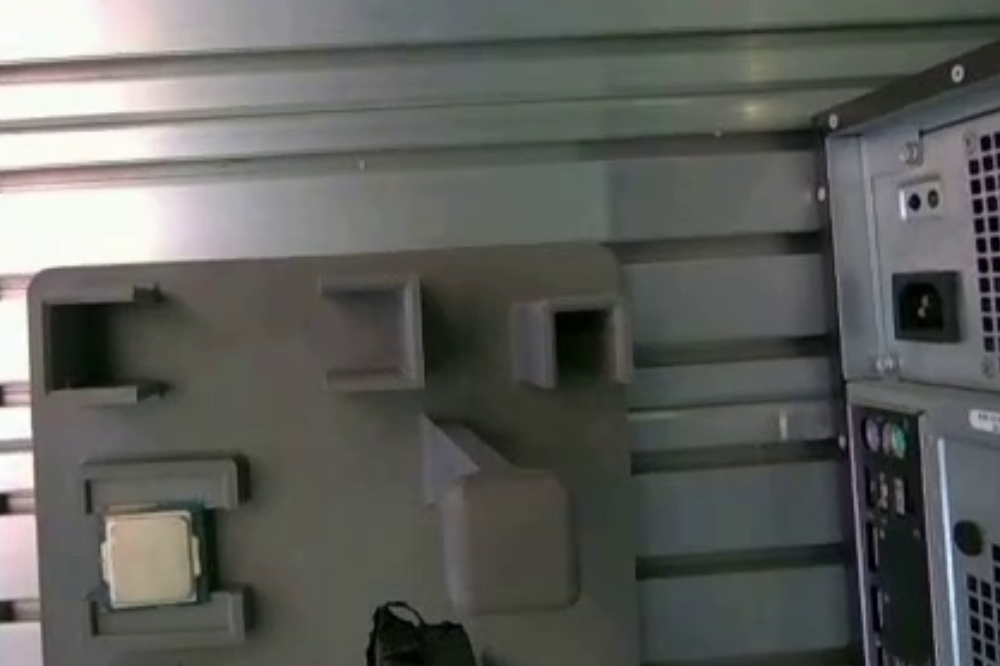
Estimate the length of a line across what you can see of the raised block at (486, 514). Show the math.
Real size ≈ 3.0 cm
Edge pixels: (439, 520), (572, 505)
Apparent size = √((572 − 439)² + (520 − 505)²) = 134 px
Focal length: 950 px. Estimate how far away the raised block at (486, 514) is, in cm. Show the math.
Distance from the camera = focal length × real size ÷ apparent size = 950 × 3.0 ÷ 134 = 21.3 cm
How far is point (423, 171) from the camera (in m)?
0.357
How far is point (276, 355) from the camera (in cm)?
34.7
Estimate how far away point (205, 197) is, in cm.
35.4
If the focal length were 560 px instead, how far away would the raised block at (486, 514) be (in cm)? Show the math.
Distance from the camera = focal length × real size ÷ apparent size = 560 × 3.0 ÷ 134 = 12.5 cm
